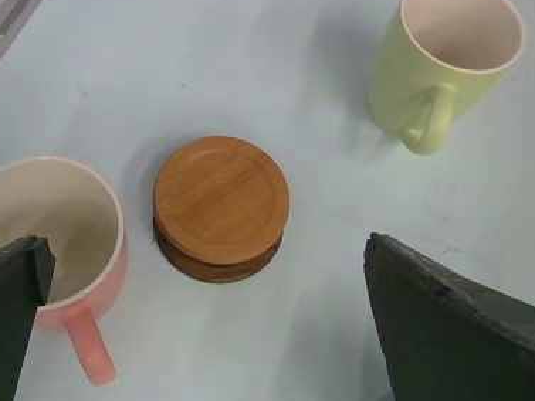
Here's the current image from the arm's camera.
With respect to the brown coaster near (222, 193), the pink mug near (54, 197) is positioned to the left in the frame.
In order to be centred horizontally, the yellow-green mug near (454, 34) would have to be shifted to the left.
For the brown coaster near (222, 193) versus the yellow-green mug near (454, 34) in the camera frame, the vertical direction is down.
The vertical direction in the picture that takes the yellow-green mug near (454, 34) to the pink mug near (54, 197) is down.
